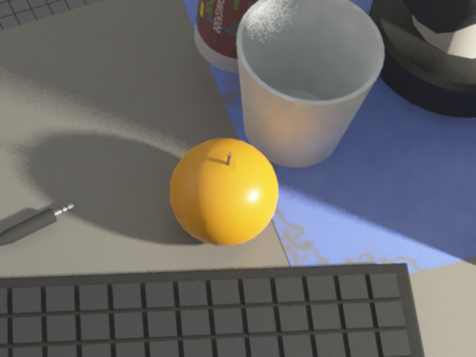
I need the actual distance from the point at x=59, y=74 to the point at x=342, y=91, not the on-screen one. I need it in cm. Digits only. 18.4
What's the range from the camera to the point at x=59, y=74? I need it in cm. Digits only. 90.0
i need the depth for the cup near x=307, y=69
I need it in cm. Digits only. 89.3
Next, the distance between the cup near x=307, y=69 and the plug near x=32, y=224. I need it in cm. Digits only. 20.6
Need depth of the plug near x=32, y=224 from the camera. I need it in cm. Digits only. 82.5
camera to the point at x=342, y=91 distance pls
I need it in cm. Digits only. 88.2
